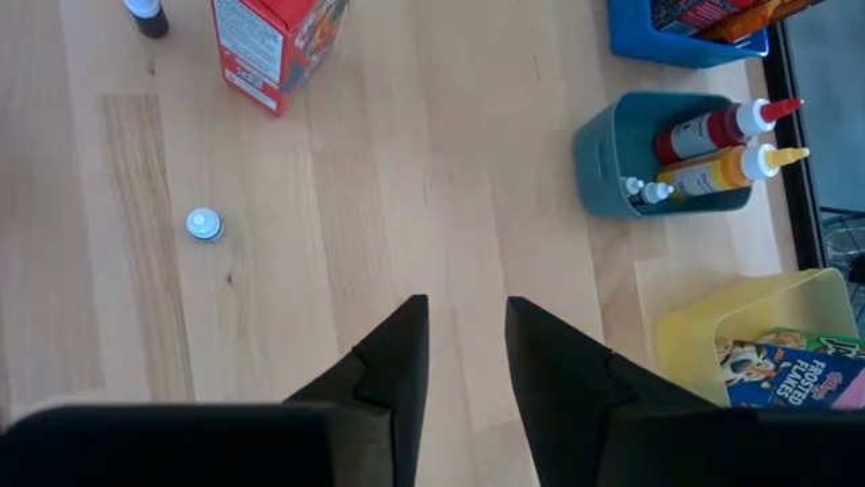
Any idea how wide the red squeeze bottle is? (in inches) approximately 1.3 inches
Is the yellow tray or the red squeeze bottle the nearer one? the red squeeze bottle
